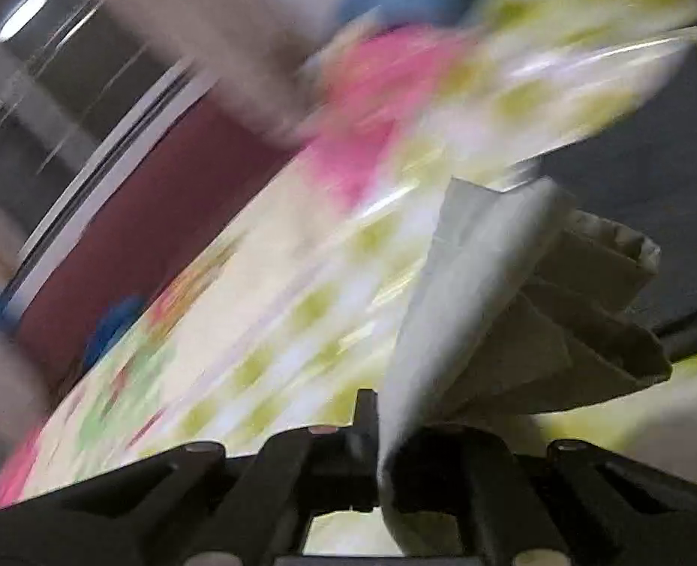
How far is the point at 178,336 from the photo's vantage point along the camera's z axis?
3.195 feet

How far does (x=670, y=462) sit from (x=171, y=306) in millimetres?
1095

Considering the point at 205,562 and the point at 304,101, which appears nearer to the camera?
the point at 205,562

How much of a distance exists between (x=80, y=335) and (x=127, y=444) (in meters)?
1.693

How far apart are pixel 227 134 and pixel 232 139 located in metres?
0.029

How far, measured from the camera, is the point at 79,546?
0.056m

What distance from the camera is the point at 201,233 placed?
2.196m

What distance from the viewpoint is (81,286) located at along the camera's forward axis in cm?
224.9

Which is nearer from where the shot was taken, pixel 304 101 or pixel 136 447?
pixel 136 447

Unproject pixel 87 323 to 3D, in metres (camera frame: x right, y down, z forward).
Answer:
(-1.144, 0.181, 2.259)

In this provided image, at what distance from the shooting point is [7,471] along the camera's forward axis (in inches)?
54.50

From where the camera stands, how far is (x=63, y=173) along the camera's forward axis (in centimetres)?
239.8

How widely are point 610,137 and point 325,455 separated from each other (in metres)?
0.349

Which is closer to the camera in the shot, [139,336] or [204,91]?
[139,336]

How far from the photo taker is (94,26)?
7.167 feet

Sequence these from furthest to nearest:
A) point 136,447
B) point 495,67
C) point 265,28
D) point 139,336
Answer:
1. point 265,28
2. point 139,336
3. point 136,447
4. point 495,67

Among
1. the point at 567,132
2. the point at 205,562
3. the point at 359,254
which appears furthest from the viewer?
the point at 359,254

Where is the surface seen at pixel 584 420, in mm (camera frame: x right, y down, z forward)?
(124, 74, 271)

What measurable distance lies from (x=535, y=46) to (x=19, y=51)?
255.1cm

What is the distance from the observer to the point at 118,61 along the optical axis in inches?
89.03

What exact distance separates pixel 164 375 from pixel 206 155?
1.447m

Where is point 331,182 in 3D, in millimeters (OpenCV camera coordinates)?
(-26, -153, 845)

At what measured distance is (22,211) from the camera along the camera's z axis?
2.440 metres
